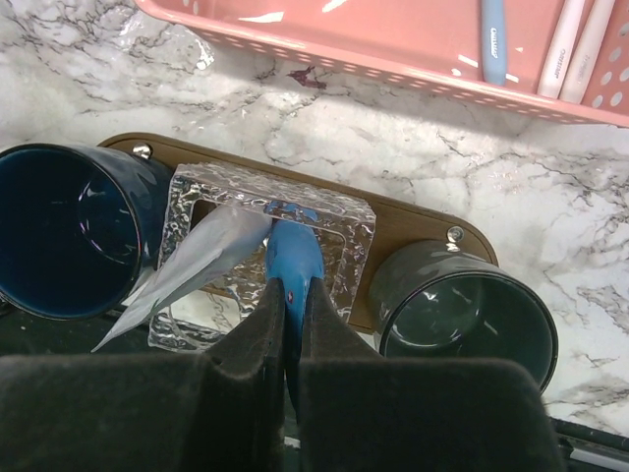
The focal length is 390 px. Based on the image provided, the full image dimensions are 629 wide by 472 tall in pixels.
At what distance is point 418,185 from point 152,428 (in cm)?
27.6

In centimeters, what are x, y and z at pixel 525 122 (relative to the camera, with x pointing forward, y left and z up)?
(27.6, -15.0, 8.4)

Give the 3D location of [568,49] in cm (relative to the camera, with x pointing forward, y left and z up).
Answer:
(25.6, -16.9, 12.7)

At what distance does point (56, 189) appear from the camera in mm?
228

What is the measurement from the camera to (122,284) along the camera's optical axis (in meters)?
0.224

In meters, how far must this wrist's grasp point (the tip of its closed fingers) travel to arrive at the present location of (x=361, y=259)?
0.049

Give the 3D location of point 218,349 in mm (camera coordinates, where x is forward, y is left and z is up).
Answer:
(83, 21, -24)

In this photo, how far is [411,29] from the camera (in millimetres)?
262

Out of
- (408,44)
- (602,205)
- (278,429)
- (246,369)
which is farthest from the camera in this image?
(602,205)

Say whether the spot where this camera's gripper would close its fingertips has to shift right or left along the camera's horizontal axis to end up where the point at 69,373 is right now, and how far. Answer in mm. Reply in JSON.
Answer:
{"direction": "left", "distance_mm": 16}

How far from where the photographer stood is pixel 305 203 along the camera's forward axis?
199mm

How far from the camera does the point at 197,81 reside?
274 mm

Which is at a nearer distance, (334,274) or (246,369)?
(246,369)

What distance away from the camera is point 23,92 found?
27.9cm

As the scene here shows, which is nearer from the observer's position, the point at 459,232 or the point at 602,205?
the point at 459,232

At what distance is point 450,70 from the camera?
0.267m

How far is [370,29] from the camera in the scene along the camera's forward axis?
0.262 meters

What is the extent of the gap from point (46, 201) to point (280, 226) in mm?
150

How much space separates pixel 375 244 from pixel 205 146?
0.473 ft

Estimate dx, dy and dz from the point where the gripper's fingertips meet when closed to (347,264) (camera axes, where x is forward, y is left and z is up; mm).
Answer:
(41, -20, 7)

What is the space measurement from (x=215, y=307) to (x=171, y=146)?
0.432 ft

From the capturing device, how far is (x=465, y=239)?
26.7cm

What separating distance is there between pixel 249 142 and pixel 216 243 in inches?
5.52

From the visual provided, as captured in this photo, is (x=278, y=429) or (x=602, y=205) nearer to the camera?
(x=278, y=429)

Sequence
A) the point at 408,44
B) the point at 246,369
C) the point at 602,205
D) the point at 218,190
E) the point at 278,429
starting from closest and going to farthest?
the point at 246,369 → the point at 278,429 → the point at 218,190 → the point at 408,44 → the point at 602,205

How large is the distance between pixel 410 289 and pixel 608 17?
0.764 feet

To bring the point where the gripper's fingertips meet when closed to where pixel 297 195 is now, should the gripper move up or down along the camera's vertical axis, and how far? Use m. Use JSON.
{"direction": "up", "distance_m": 0.044}
